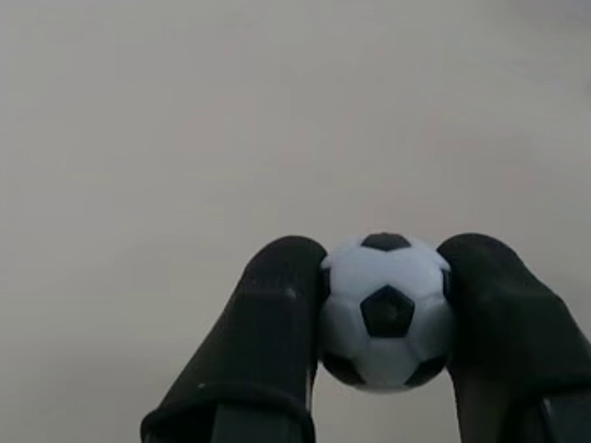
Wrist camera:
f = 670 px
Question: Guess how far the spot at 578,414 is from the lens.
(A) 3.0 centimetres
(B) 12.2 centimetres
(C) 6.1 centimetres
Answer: (C)

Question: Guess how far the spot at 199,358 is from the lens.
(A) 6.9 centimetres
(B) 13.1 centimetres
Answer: (A)

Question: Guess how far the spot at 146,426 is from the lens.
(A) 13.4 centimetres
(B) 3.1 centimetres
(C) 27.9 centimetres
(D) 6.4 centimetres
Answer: (D)

